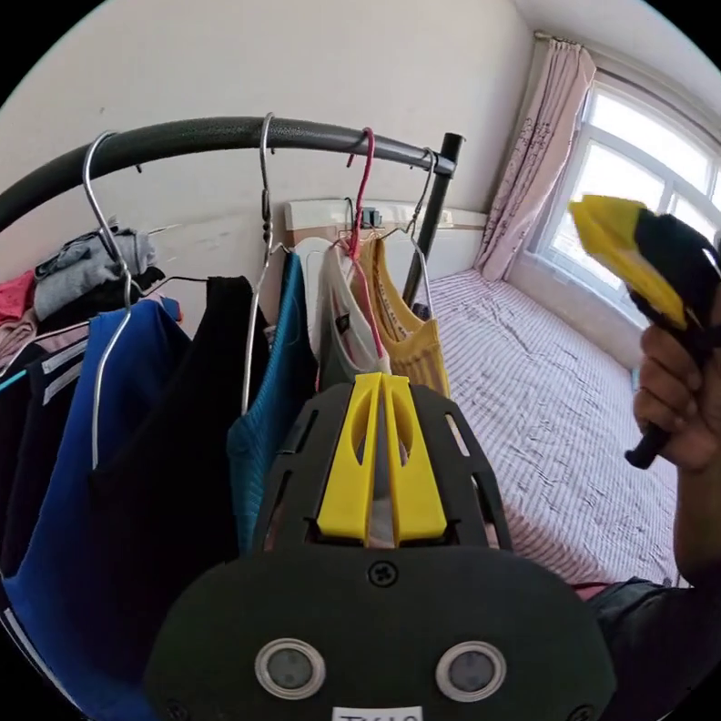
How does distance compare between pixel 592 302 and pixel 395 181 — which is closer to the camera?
pixel 395 181

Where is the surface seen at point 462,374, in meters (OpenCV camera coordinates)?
(0.434, 0.056, 1.032)

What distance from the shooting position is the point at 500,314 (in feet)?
4.88

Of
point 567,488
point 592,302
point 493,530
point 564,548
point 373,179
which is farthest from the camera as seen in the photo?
point 592,302

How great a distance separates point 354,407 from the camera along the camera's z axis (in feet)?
0.32

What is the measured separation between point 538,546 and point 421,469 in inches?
35.59

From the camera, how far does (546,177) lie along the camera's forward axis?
46.63 inches

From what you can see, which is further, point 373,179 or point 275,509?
point 373,179

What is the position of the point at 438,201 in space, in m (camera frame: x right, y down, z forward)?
(0.088, -0.185, 0.258)

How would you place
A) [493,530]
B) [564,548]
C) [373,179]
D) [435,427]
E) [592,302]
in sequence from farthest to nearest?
[592,302], [373,179], [564,548], [435,427], [493,530]

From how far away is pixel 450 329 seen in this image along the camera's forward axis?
4.125 ft

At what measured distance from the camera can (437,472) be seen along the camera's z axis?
0.07 meters

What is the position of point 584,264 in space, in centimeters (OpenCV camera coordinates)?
(171.8, -77.6, 143.5)

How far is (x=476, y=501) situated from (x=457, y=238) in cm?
186.8

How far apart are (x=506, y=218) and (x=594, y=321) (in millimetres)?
1046

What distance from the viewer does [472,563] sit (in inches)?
1.68

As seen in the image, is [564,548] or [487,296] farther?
[487,296]

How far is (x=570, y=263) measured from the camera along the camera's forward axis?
1.52m

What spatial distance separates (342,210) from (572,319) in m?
1.89

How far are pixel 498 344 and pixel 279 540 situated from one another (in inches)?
55.37

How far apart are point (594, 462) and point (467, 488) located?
1.21 metres

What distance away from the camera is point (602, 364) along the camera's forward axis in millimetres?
1287

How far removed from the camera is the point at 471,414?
2.874ft
